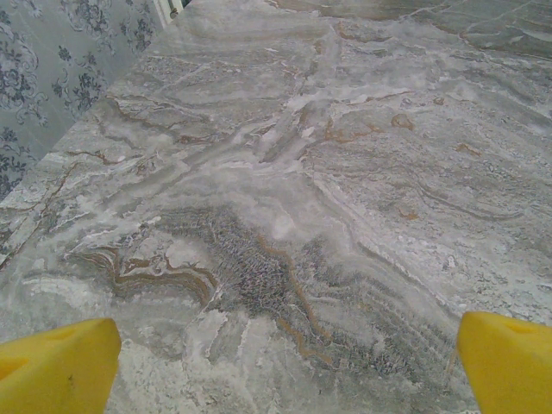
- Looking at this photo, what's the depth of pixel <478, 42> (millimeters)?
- Roughly 267mm.
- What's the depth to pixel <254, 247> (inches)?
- I'd say 6.8in.
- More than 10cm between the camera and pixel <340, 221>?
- yes
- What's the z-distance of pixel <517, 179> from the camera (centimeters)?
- About 18.3cm.
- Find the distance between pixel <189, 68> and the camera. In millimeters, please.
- It's 287mm away.
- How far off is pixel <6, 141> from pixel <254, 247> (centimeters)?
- My estimate is 23.8cm.
